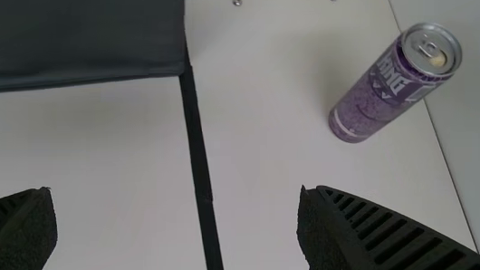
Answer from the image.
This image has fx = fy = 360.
For my lab report, what is the width of the can at 422,59? Tell me briefly. That'd be about 5.5 cm.
Let me know the depth of the can at 422,59. Tell me briefly. 30.2 cm, roughly.
Give the true size of the can at 422,59 along its longest axis. Tell me briefly. I'd guess 15.5 cm.
